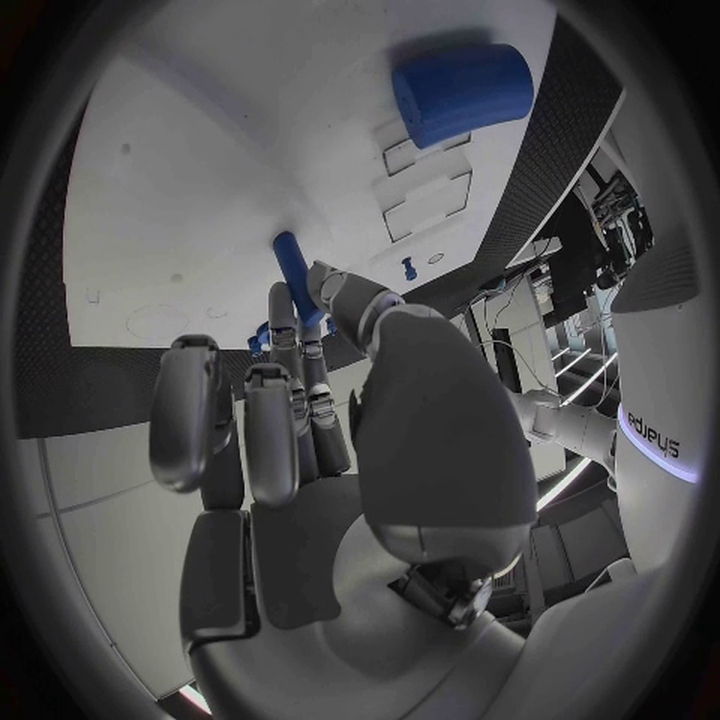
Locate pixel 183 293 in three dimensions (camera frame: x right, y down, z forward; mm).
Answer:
(-146, -46, 134)

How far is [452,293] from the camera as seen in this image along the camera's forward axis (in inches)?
20.51

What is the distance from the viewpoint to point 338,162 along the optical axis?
0.322 ft

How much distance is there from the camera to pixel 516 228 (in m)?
0.24

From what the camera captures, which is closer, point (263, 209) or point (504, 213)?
point (263, 209)

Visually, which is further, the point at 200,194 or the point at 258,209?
the point at 258,209

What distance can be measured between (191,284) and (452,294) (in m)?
0.59

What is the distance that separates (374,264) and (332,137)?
0.14m

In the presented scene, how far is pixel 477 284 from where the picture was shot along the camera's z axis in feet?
1.74

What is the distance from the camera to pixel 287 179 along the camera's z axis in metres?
0.10

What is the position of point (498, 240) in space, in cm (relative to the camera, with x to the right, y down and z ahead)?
(24.7, -16.3, 27.1)

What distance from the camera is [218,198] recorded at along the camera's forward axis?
8.5cm

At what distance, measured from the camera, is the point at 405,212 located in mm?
133

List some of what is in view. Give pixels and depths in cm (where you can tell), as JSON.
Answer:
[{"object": "peg", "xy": [293, 273], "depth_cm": 11.9}, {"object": "board", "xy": [195, 167]}]

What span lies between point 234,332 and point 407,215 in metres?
0.23

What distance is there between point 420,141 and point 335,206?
0.243ft

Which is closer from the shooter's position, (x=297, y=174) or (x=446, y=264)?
(x=297, y=174)

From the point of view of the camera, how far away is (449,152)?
0.303 ft
